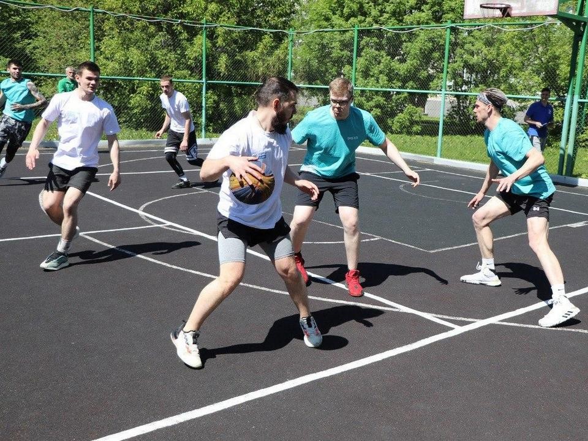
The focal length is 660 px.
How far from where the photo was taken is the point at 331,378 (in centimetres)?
464

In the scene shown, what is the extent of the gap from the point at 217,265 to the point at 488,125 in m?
3.27

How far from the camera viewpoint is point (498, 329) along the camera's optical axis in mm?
5699

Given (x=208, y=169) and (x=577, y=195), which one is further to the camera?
(x=577, y=195)

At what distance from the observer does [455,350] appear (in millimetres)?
5215

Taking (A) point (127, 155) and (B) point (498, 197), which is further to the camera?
(A) point (127, 155)

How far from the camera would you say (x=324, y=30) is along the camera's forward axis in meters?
21.3

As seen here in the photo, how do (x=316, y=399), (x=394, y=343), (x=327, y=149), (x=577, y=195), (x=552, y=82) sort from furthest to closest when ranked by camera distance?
(x=552, y=82) → (x=577, y=195) → (x=327, y=149) → (x=394, y=343) → (x=316, y=399)

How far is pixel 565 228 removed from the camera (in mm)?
10055

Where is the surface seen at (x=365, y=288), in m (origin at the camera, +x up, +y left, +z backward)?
(-0.69, -0.73, -6.80)

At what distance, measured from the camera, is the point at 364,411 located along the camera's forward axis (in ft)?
13.7

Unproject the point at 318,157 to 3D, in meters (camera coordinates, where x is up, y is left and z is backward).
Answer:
(0.63, -0.24, -6.62)

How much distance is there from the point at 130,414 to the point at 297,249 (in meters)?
3.05

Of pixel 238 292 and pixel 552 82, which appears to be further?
pixel 552 82

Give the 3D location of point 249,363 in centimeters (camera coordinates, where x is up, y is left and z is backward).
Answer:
(-105, 33, -488)

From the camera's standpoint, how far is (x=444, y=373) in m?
4.78

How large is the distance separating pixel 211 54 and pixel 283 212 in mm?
12186

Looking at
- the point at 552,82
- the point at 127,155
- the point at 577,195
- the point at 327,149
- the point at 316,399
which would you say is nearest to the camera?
the point at 316,399

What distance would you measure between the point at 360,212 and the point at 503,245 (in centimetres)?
267

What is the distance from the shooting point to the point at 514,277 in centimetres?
736

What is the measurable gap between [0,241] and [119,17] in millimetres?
14312

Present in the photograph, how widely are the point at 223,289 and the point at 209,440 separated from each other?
1176 mm

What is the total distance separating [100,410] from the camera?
4.07m
